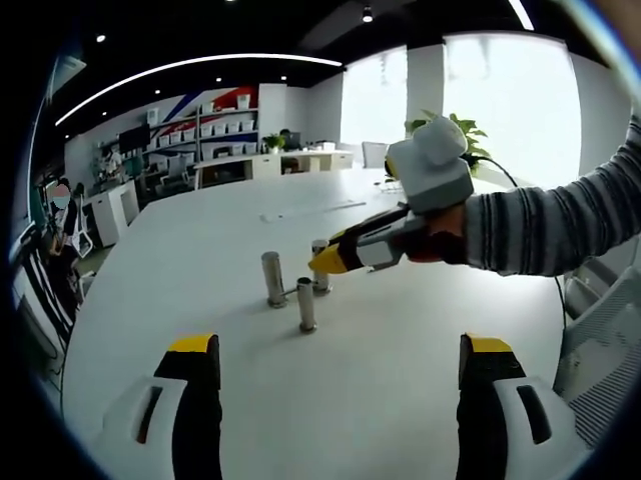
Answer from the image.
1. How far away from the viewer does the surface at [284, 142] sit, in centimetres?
322.5 cm
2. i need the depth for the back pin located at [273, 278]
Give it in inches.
8.6 in
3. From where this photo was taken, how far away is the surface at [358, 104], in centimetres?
341.9 cm
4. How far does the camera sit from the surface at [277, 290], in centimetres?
22.9 cm
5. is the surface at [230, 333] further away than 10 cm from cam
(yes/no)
yes
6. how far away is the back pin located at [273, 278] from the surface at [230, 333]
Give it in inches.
3.1 in
